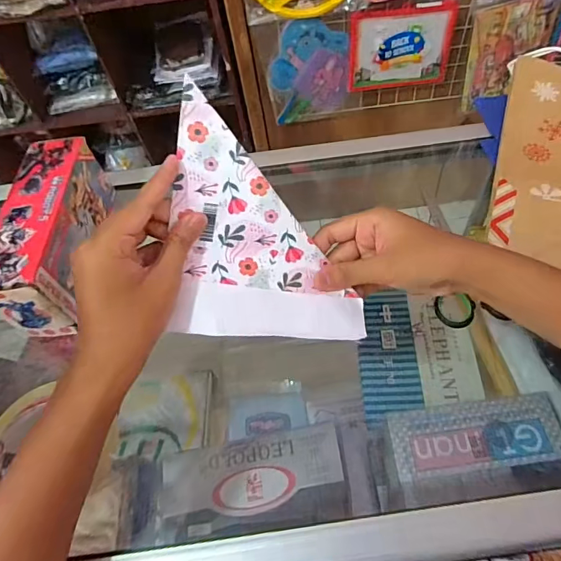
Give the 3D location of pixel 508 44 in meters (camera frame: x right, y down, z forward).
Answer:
(0.623, -0.647, 1.095)

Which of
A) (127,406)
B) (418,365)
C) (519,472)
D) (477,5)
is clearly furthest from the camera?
(477,5)

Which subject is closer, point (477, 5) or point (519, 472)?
point (519, 472)

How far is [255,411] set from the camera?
73.6cm

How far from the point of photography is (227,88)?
1271 mm

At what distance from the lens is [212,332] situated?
0.954 ft

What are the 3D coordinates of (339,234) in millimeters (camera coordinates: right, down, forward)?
(44, -35, 318)

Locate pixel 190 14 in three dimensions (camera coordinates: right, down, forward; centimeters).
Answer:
(-27.9, -82.5, 129.0)

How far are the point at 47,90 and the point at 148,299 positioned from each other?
1.339 metres

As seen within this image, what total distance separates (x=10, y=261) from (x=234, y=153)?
19.2 centimetres

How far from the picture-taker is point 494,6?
1015mm

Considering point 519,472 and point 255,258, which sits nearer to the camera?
point 255,258

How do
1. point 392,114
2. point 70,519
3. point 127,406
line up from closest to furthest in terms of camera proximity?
1. point 70,519
2. point 127,406
3. point 392,114

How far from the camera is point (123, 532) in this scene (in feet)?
1.466

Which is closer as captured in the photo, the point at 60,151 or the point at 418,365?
the point at 60,151

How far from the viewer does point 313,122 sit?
4.431ft

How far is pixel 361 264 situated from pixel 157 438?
556 mm

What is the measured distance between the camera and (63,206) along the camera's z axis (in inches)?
14.69

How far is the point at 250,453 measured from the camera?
437 millimetres

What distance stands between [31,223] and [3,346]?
0.356 meters

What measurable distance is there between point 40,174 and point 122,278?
201mm

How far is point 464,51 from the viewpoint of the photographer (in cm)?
114.5

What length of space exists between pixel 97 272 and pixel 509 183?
0.354 meters
